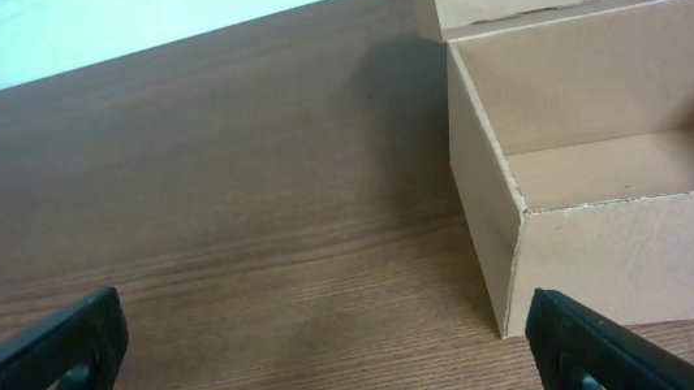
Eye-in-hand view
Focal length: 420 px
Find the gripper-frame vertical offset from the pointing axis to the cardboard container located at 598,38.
3.2 cm up
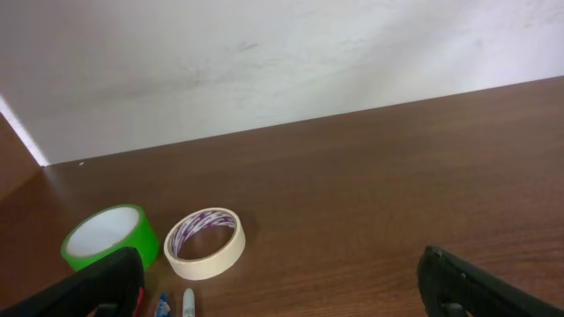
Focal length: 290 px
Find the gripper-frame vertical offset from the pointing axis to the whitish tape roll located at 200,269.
16.1 cm down
